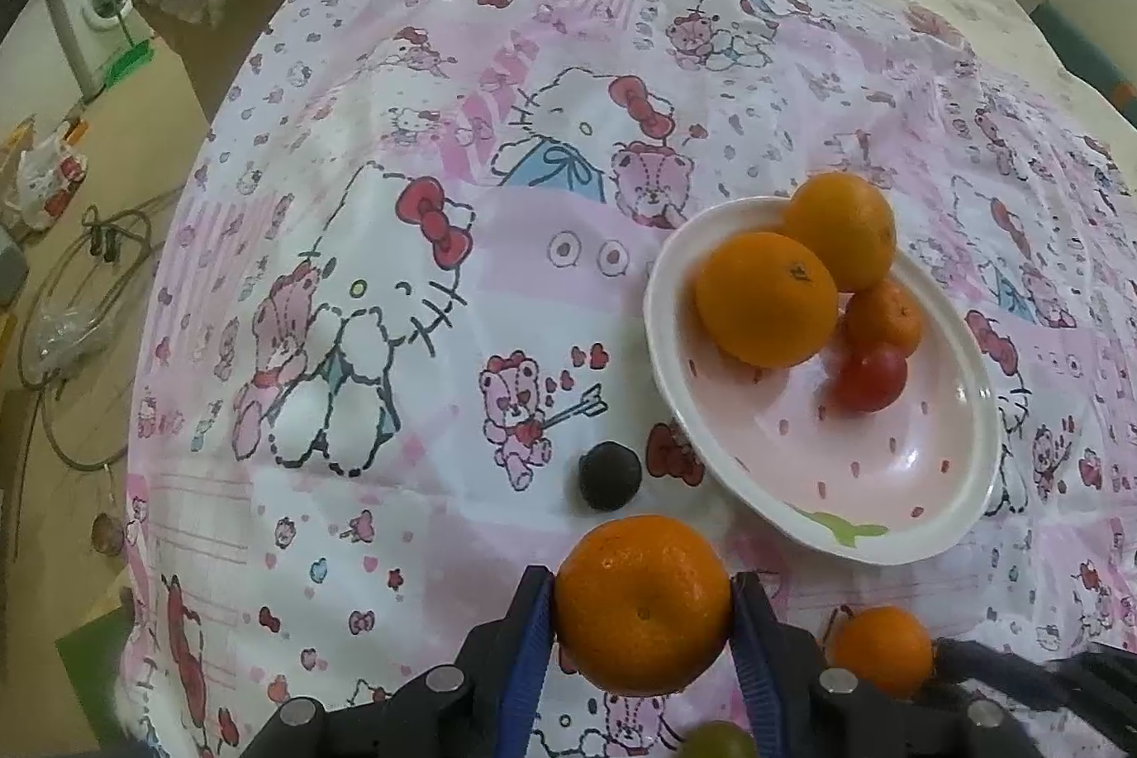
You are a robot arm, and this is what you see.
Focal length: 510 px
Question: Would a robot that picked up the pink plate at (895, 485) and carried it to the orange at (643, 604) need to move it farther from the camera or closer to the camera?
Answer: closer

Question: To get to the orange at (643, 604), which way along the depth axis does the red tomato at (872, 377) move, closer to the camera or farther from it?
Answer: closer

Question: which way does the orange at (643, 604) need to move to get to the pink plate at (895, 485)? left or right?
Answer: right

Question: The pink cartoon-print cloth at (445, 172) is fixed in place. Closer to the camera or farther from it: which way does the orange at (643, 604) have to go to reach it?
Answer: farther

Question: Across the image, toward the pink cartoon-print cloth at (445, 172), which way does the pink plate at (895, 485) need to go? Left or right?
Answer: left

